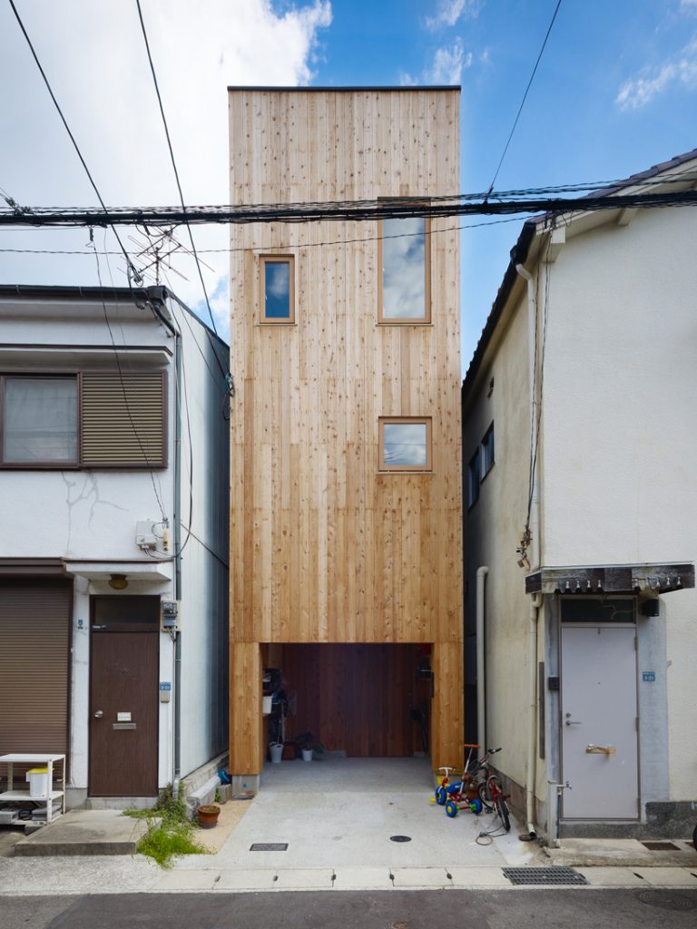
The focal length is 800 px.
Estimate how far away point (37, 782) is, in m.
9.188
